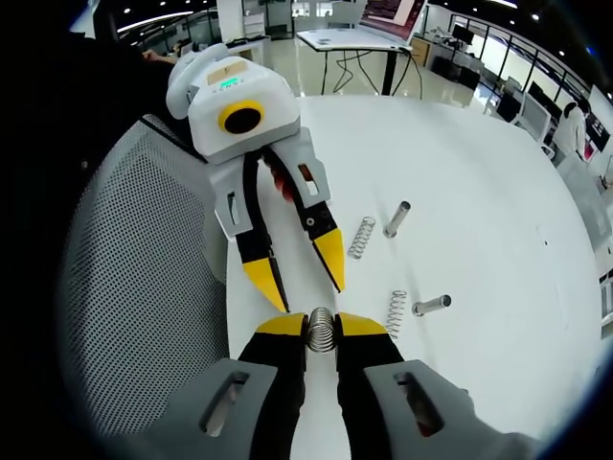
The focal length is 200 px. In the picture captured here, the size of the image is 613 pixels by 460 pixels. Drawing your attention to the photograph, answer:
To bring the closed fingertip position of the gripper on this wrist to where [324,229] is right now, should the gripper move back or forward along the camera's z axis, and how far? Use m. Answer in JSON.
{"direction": "forward", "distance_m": 0.021}

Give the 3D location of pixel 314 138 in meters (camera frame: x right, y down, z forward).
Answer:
(0.001, -0.158, 0.339)

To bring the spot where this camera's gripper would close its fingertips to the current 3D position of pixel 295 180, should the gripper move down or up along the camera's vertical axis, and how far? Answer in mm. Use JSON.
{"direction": "up", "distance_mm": 96}

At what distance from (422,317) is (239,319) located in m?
0.200

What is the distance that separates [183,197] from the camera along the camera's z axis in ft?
0.693

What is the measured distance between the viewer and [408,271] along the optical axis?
21.2cm

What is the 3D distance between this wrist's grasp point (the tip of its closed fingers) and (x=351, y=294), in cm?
8.7

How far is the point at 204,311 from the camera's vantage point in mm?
198

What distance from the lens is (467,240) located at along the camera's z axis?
0.748ft

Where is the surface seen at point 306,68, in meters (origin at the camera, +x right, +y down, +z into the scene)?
(-0.093, -2.067, 2.058)

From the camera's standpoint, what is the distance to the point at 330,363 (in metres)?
0.167

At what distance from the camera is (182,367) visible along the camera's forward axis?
0.450 feet

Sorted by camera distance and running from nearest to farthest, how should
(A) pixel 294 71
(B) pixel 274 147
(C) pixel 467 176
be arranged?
(B) pixel 274 147, (C) pixel 467 176, (A) pixel 294 71

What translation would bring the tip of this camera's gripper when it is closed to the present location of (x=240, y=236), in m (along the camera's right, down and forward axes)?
(-0.059, -0.055, 0.019)

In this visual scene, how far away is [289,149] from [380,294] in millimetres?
169

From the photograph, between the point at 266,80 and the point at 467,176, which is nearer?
the point at 266,80

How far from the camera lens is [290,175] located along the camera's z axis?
0.146 m

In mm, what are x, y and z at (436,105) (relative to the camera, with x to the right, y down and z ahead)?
(357, -354, 435)

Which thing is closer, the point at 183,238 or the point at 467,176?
the point at 183,238

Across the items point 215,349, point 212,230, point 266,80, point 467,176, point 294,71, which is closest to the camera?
point 266,80

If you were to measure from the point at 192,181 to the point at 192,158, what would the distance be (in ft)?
0.110

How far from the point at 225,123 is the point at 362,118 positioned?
1.191ft

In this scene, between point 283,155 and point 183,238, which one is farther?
point 183,238

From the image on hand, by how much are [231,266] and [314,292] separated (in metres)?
0.103

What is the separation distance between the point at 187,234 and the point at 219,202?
10.6cm

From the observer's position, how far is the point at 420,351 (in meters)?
0.164

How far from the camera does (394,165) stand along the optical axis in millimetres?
300
